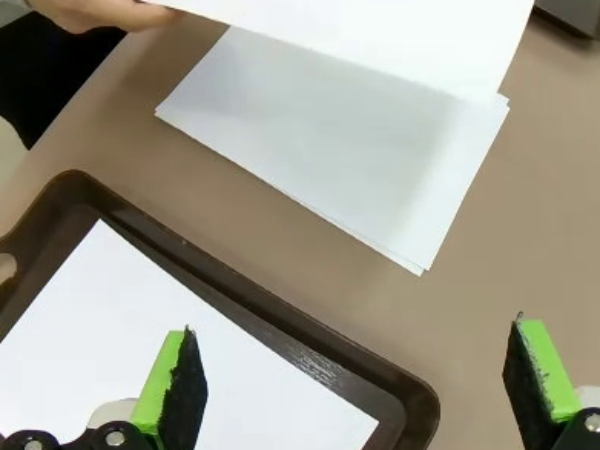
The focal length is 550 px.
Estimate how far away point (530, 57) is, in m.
0.600
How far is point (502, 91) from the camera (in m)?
0.575
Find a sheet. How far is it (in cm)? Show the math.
Pixel: (376, 151)
Opposite edges: (205, 57), (467, 188)
Apparent span = sqrt((467 - 205)**2 + (188 - 57)**2) = 293 px
True span ~ 29.3 cm
Distance = focal length * true span / apparent span = 550 * 29.3 / 293 = 55.0 cm
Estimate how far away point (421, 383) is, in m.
0.413
